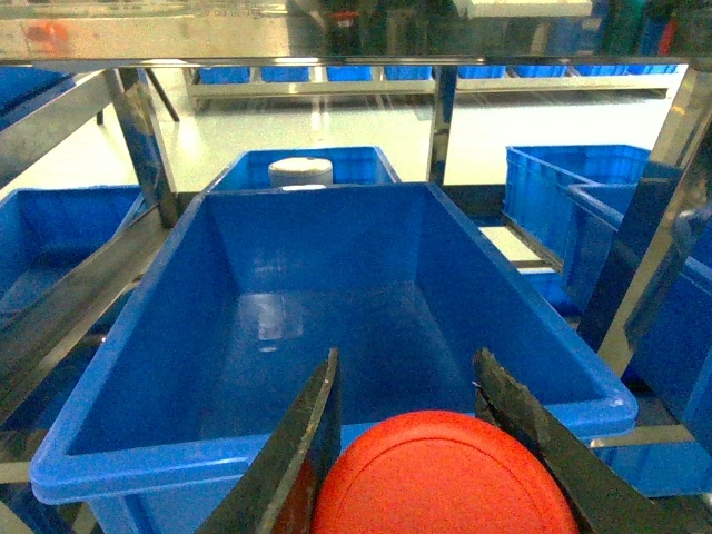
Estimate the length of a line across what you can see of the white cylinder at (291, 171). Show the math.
True size ≈ 13.8 cm
Endpoints: (268, 171), (332, 171)
Size in pixels = 332 − 268 = 64 px
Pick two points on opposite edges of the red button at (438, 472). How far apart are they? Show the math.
True size ≈ 3.4 cm
Endpoints: (333, 472), (547, 472)
Size in pixels = 547 − 333 = 214 px
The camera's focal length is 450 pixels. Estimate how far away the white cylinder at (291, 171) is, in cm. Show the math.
Distance = focal length × true size ÷ size in pixels = 450 × 13.8 ÷ 64 = 97.0 cm
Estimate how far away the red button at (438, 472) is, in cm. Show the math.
Distance = focal length × true size ÷ size in pixels = 450 × 3.4 ÷ 214 = 7.1 cm
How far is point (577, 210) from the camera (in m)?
0.68
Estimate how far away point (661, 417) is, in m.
0.50
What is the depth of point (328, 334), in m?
0.65
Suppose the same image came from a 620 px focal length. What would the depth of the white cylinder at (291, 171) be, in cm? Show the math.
Distance = focal length × true size ÷ size in pixels = 620 × 13.8 ÷ 64 = 133.7 cm
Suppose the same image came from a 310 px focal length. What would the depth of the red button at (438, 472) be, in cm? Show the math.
Distance = focal length × true size ÷ size in pixels = 310 × 3.4 ÷ 214 = 4.9 cm
